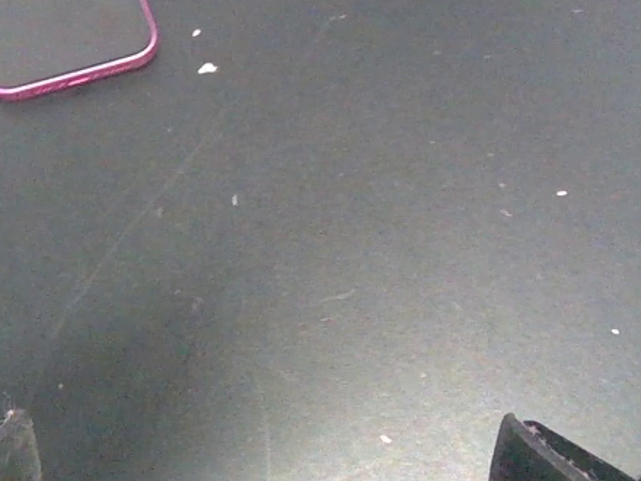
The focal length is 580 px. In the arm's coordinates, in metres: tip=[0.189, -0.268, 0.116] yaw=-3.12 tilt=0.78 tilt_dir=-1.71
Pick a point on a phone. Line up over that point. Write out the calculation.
Phone: at (51, 9)
Spot straight below the gripper: (218, 447)
Offset right in the picture ≈ -0.073 m
Offset up in the picture ≈ 0.166 m
Picture right, in the arm's axes = (cos(yaw), sin(yaw)) = (cos(-3.12), sin(-3.12)) = (-1.000, -0.022)
Picture up, in the arm's axes = (-sin(yaw), cos(yaw)) = (0.022, -1.000)
Move = offset right * picture right + offset up * picture up = -0.073 * (-1.000, -0.022) + 0.166 * (0.022, -1.000) = (0.077, -0.164) m
Target = tip + move = (0.189, -0.268) + (0.077, -0.164) = (0.266, -0.432) m
Distance to move = sqrt(0.077^2 + (-0.164)^2) = 0.181 m
Already lined up (within 0.02 m)? 0.181 >= 0.02, so no
